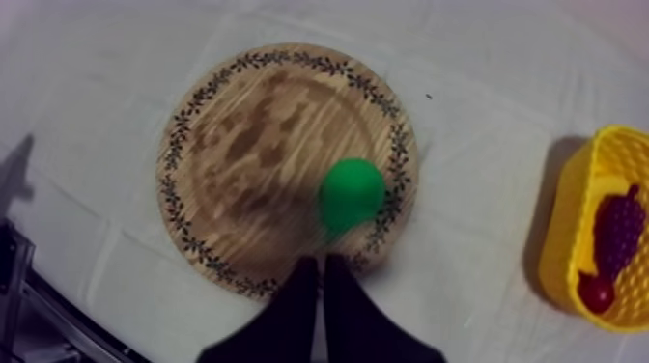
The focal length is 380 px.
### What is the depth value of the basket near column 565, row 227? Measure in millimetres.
328 mm.

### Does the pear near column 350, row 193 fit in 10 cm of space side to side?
Yes.

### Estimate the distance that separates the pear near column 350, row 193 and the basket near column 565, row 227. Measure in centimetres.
22.4 cm.

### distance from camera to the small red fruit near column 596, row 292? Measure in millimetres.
351 mm.

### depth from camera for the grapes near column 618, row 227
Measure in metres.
0.357 m.

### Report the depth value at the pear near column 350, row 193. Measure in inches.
14.1 in.

